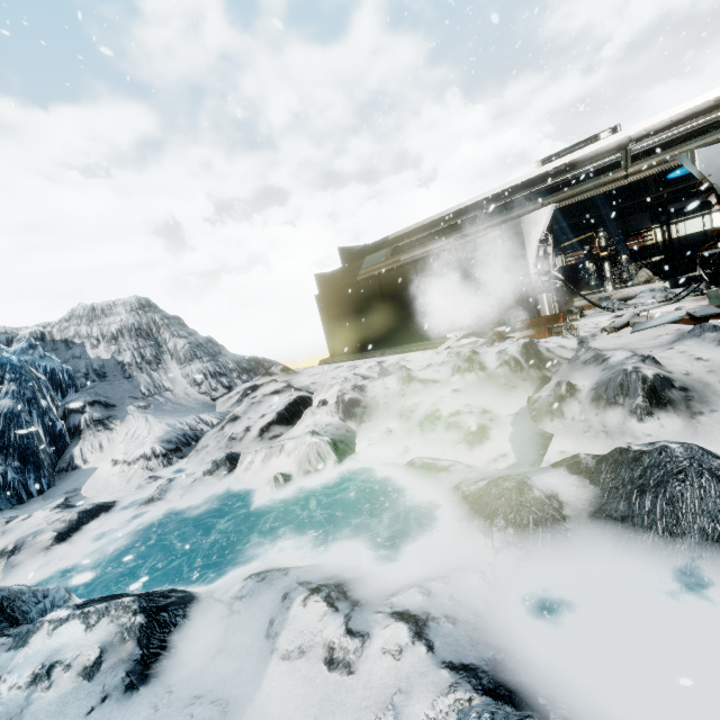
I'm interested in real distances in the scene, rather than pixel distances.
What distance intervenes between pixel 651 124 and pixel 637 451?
10.6 metres

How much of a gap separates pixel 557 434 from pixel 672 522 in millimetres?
2052

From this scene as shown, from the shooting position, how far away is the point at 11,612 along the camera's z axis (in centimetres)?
374

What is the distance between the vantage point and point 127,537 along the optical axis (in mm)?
5789

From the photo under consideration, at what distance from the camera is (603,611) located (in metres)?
2.74

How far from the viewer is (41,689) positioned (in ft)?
8.92

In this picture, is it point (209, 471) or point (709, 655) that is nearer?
point (709, 655)

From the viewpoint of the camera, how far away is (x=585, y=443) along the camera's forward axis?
462 cm

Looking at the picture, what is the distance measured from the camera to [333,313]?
14797mm

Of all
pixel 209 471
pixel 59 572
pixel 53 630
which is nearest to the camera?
pixel 53 630

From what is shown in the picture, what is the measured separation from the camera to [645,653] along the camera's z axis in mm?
2416

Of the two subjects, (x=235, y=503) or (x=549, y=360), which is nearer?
(x=235, y=503)

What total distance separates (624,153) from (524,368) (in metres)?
6.32

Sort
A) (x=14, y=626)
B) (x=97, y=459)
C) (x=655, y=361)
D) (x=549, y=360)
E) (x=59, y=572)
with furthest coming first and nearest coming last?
(x=97, y=459), (x=549, y=360), (x=59, y=572), (x=655, y=361), (x=14, y=626)

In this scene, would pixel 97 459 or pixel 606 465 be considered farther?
pixel 97 459

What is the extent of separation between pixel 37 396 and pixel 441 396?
455 inches

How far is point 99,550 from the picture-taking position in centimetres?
551

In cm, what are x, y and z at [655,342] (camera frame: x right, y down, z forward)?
(503, -30, 614)

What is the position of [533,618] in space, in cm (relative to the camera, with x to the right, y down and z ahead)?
(134, 199, 278)

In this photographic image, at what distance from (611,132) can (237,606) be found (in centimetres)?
1635

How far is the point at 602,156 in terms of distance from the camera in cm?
978

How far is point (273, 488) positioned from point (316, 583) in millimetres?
2647

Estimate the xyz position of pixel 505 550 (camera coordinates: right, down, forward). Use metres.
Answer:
(1.34, 1.76, 3.32)
